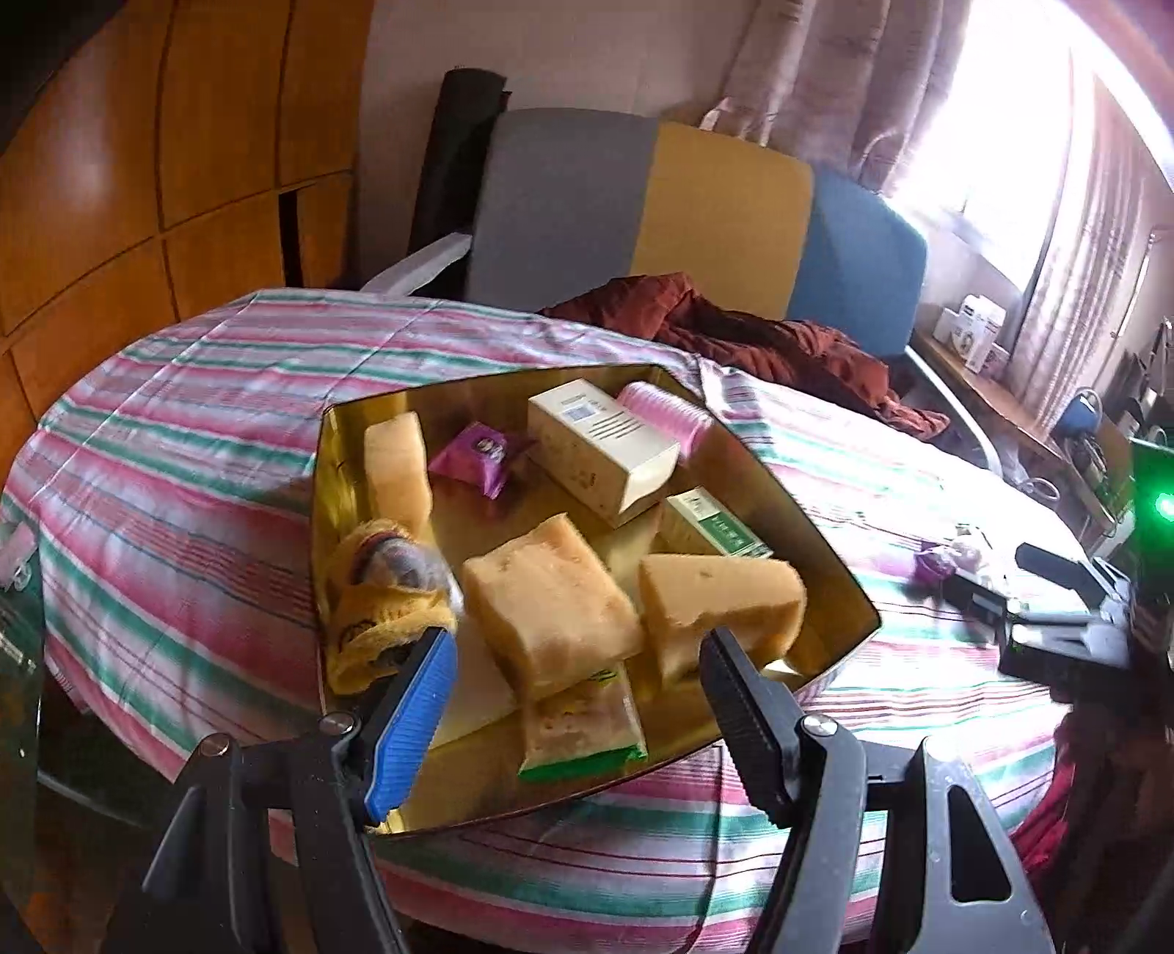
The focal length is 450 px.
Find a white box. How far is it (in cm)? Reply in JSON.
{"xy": [599, 452], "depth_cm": 27.9}
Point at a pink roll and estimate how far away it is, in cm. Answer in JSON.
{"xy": [665, 423], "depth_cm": 30.6}
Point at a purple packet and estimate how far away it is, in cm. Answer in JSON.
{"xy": [478, 456], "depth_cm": 29.4}
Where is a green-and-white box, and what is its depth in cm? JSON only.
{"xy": [709, 525], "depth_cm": 26.9}
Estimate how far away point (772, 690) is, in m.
0.086
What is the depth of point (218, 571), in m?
0.230
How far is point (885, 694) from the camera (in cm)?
23.1
